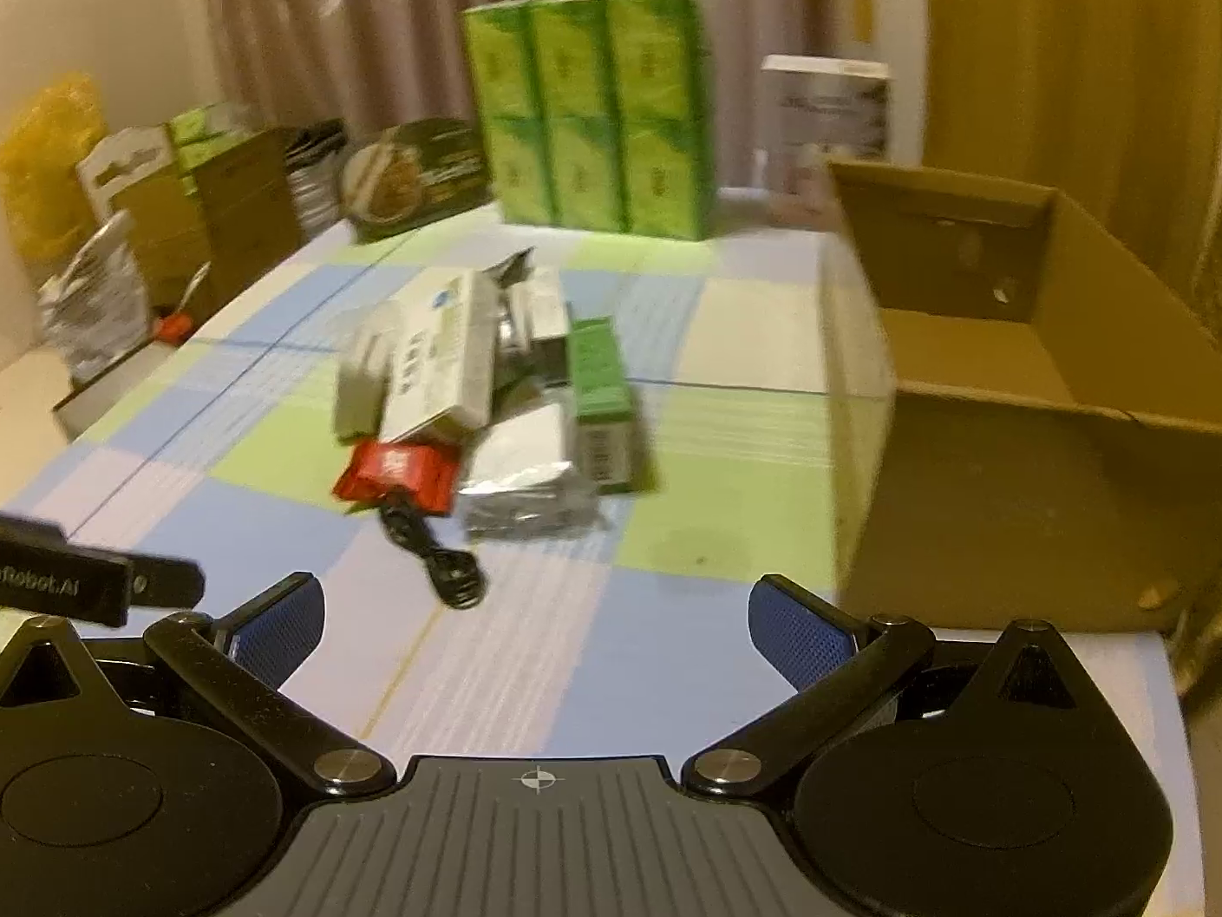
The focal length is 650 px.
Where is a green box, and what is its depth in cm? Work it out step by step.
Location: (604, 388)
Edge pixels: (573, 406), (633, 401)
Span in pixels = √((633 - 573)² + (406 - 401)²) = 60 px
True span ≈ 3.1 cm
Depth = focal length × true span / span in pixels = 650 × 3.1 / 60 = 33.6 cm
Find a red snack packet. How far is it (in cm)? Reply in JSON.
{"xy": [401, 474], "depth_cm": 36.1}
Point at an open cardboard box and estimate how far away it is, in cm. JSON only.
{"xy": [1034, 379], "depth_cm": 38.6}
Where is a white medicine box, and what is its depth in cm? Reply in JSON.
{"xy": [444, 353], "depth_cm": 38.8}
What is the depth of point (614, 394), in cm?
33.5
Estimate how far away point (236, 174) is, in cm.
125.5
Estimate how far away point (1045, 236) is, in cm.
38.9
